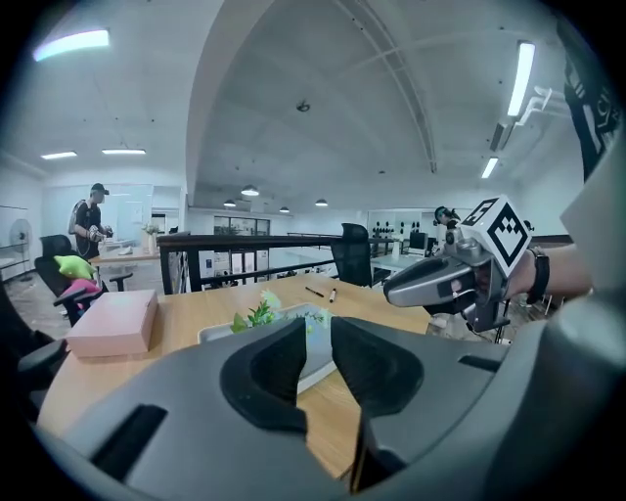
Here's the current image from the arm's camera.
the spot at pixel column 392, row 196 depth from viewpoint (m): 5.1
depth to the spot at pixel column 299, row 170 (m): 5.3
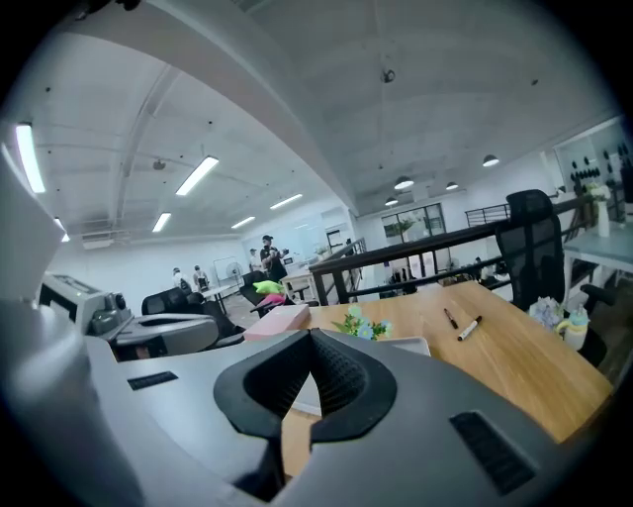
the spot at pixel column 186, row 188 depth from viewpoint (m): 2.1
depth to the spot at pixel column 271, row 144 (m): 2.9
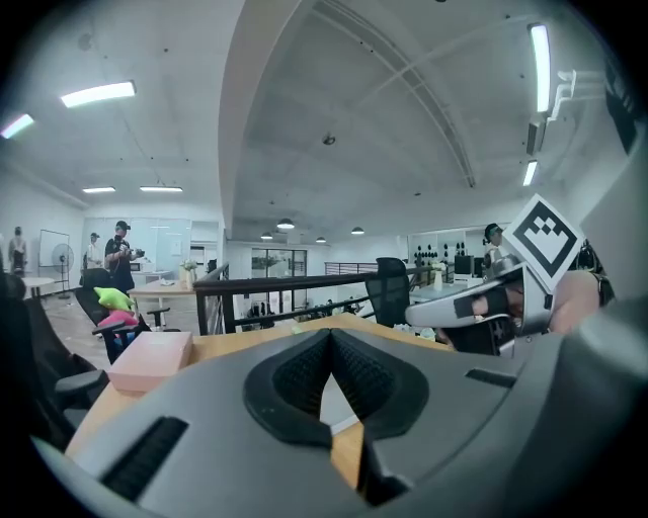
the spot at pixel column 250, row 153 depth from viewpoint (m): 2.9
depth to the spot at pixel column 200, row 340 (m): 0.5
